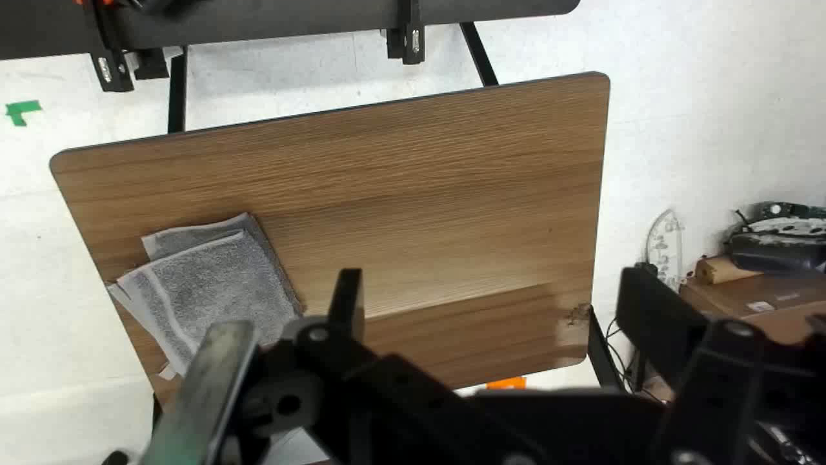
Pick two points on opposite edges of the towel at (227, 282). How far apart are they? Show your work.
Actual size ≈ 17.4 cm
Endpoints: (133, 316), (279, 264)
Apparent size = √((279 − 133)² + (316 − 264)²) = 155 px
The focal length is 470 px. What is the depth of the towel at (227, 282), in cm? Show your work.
Distance = focal length × actual size ÷ apparent size = 470 × 17.4 ÷ 155 = 52.8 cm
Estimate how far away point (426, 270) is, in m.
0.612
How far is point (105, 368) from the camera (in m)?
1.303
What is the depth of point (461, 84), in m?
1.135
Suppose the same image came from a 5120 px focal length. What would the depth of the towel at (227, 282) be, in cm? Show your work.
Distance = focal length × actual size ÷ apparent size = 5120 × 17.4 ÷ 155 = 574.8 cm
